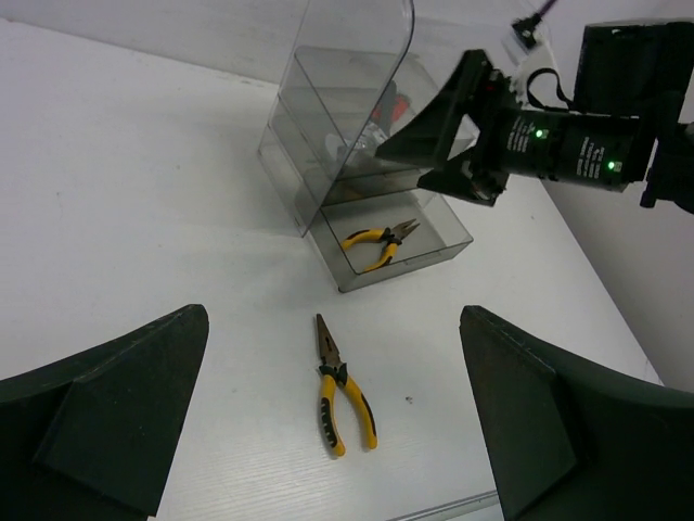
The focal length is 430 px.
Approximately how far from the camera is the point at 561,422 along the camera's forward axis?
0.262 feet

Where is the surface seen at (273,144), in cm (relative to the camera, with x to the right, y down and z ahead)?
(-10.7, -17.1, 59.4)

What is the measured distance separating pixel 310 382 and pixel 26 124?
17.74 inches

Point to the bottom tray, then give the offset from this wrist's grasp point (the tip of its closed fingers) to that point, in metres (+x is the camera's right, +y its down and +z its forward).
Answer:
(407, 268), offset (0.087, -0.013, 0.455)

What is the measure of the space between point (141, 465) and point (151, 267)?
396 mm

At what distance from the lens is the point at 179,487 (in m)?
0.36

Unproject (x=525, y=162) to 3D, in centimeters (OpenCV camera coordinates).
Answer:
(14.6, -8.6, 35.0)

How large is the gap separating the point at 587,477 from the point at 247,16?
2.421 feet

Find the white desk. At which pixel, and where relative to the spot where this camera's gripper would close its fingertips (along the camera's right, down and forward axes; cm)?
(130,197), offset (-25.4, -9.9, 34.9)

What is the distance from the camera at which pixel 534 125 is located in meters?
0.34

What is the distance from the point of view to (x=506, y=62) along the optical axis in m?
0.37

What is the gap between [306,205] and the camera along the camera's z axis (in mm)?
545

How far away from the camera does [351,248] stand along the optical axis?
598 millimetres

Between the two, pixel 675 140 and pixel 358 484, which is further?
pixel 358 484

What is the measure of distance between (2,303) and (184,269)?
0.537 feet

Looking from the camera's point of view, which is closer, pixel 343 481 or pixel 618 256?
pixel 343 481

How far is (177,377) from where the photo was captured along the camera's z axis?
0.408 feet

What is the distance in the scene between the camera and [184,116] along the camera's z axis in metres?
0.61

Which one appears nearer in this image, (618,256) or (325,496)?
(325,496)
